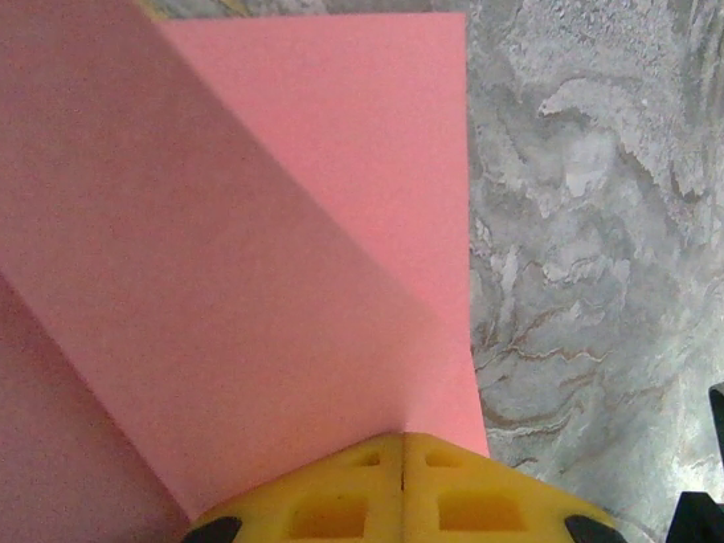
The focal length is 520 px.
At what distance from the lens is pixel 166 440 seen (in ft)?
0.207

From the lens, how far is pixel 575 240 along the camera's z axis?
0.405 feet

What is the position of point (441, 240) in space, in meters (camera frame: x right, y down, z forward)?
(0.014, -0.005, 0.089)

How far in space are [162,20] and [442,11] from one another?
0.044 meters

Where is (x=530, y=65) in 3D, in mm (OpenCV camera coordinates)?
(32, -39, 96)

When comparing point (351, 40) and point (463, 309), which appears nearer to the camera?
point (351, 40)

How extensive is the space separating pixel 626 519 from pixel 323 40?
8.86 inches

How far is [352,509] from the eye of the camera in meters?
0.071

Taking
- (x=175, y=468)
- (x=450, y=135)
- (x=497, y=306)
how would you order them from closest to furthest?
1. (x=175, y=468)
2. (x=450, y=135)
3. (x=497, y=306)

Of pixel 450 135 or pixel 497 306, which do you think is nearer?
pixel 450 135

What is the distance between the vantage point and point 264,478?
0.242ft

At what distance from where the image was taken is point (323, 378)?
0.077 meters

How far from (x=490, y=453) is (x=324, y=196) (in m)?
0.079

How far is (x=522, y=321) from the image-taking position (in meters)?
0.115

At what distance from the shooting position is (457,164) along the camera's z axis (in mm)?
88

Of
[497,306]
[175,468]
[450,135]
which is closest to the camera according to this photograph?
[175,468]

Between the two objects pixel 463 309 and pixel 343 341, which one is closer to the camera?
pixel 343 341

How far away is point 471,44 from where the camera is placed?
84 millimetres

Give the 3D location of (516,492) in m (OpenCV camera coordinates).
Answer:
(0.021, 0.029, 0.068)

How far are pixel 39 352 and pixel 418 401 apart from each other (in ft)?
0.199

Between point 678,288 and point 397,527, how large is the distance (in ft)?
0.559

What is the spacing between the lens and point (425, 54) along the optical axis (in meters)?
0.077

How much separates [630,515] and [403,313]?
0.623 ft
